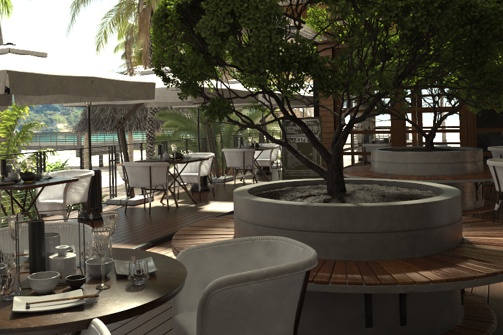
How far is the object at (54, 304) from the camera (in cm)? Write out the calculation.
Edge pixels: (12, 306), (97, 296)
True span: about 30.4 cm
Span in pixels = sqrt((97 - 12)^2 + (306 - 296)^2) = 86 px
Focal length: about 570 px
Depth = focal length * true span / span in pixels = 570 * 30.4 / 86 = 201.5 cm
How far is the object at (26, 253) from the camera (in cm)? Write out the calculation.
Edge pixels: (19, 255), (75, 249)
True span: about 27.2 cm
Span in pixels = sqrt((75 - 19)^2 + (255 - 249)^2) = 56 px
Depth = focal length * true span / span in pixels = 570 * 27.2 / 56 = 276.9 cm
